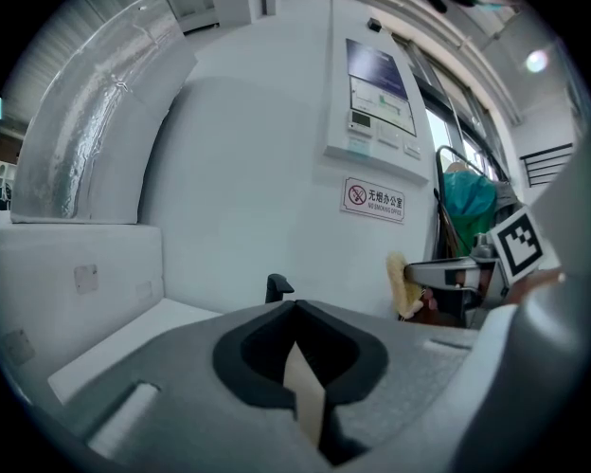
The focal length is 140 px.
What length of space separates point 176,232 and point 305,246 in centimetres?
40.7

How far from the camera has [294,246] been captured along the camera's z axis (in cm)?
41.4

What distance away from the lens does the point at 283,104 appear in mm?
391

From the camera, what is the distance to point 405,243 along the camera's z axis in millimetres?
448

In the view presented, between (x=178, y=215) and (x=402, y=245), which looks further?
(x=402, y=245)

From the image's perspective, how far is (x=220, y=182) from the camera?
386 mm

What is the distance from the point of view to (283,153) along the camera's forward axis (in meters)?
0.40

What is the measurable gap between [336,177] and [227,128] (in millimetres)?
397

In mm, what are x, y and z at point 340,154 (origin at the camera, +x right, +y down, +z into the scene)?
(141, -259, 400)

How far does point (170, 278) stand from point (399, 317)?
2.717ft

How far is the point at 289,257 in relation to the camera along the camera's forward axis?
41.3cm

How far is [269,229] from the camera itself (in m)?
0.41

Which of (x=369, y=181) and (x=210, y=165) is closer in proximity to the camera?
(x=210, y=165)

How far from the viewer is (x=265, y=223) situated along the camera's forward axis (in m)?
0.41

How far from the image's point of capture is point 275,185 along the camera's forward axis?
40.4cm

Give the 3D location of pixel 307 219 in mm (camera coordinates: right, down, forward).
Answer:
(35, -50, 416)

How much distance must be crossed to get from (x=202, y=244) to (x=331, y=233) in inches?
15.35

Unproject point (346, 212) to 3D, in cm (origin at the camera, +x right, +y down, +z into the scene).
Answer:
(15.8, -7.3, 42.7)

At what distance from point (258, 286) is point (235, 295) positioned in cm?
7.7

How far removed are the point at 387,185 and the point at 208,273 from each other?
0.66m

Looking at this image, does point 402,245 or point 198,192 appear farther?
point 402,245
